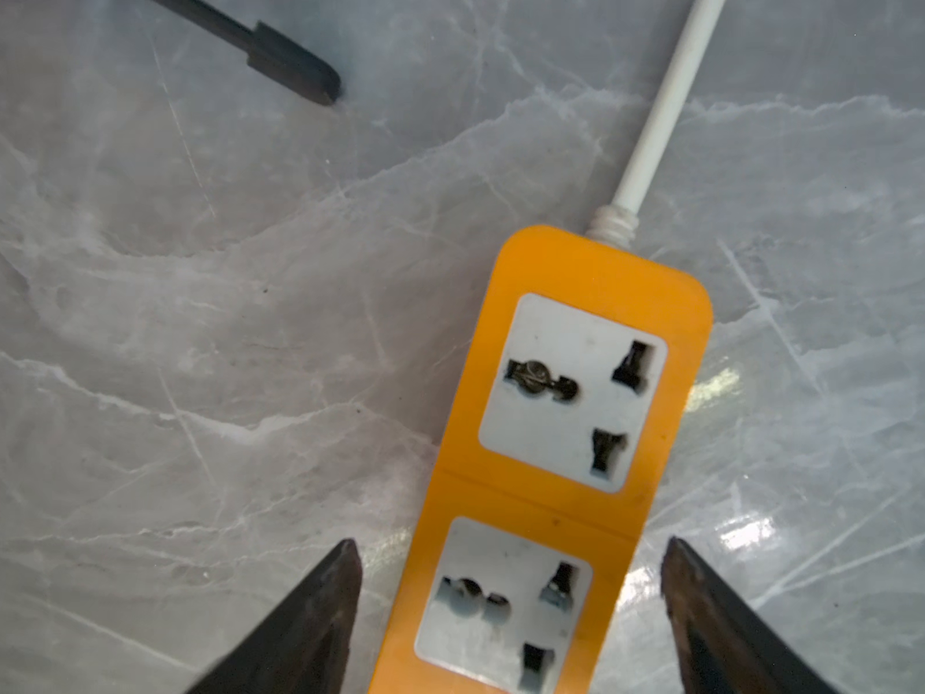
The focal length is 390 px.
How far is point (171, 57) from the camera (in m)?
0.117
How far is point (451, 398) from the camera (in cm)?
11.9
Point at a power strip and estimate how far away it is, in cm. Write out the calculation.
Pixel: (591, 336)
Edge pixels: (439, 453), (646, 516)
Apparent size = sqrt((646 - 439)**2 + (516 - 453)**2) = 216 px
True size ~ 4.9 cm
Depth = focal length * true size / apparent size = 390 * 4.9 / 216 = 8.8 cm
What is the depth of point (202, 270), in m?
0.121
